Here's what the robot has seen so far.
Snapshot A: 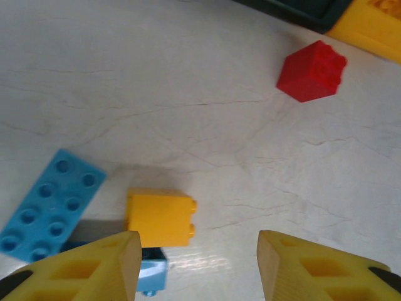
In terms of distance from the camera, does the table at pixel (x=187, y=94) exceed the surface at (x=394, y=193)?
No.
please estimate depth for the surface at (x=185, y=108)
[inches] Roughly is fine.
7in.
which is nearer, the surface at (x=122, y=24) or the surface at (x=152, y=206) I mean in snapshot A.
The surface at (x=152, y=206).
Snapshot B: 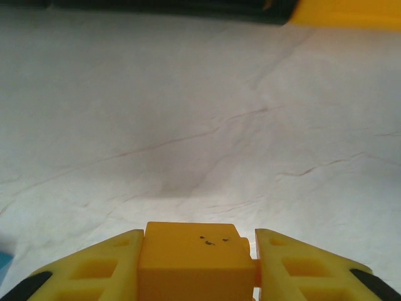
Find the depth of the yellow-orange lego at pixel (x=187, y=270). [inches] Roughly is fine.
3in.
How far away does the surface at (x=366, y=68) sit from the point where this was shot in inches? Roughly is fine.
7in.
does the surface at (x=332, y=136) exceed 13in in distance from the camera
No.
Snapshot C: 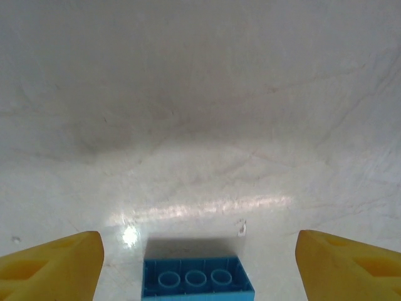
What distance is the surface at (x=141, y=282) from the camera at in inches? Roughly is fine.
6in.
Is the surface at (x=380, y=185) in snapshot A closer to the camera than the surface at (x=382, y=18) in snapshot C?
No.
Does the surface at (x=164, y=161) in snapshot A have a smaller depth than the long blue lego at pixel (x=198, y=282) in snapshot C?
No.
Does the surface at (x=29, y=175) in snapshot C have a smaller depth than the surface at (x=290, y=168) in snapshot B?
Yes.
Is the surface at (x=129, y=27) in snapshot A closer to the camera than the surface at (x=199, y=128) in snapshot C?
No.
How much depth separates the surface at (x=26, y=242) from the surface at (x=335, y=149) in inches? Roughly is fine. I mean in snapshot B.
1in.
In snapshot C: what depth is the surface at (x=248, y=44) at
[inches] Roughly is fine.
5in.
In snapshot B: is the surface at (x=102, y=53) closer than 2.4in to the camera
No.
